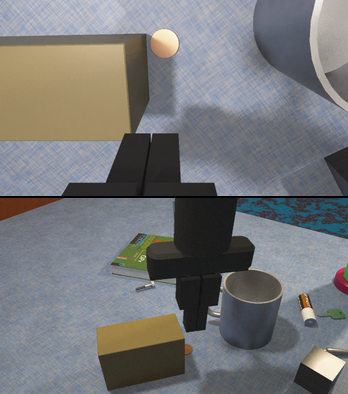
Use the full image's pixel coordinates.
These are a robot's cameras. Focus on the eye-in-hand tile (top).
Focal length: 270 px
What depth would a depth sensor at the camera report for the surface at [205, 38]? 20.9 cm
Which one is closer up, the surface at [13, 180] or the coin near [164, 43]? the coin near [164, 43]
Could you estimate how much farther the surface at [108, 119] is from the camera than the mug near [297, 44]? 2.3 cm
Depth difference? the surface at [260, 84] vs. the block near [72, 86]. 7.4 cm
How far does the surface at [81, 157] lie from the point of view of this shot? 24.5 cm
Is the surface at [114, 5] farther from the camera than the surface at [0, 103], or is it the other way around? the surface at [114, 5]
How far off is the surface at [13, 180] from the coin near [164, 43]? 19.6 cm
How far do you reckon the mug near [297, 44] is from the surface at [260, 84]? 9.5 cm
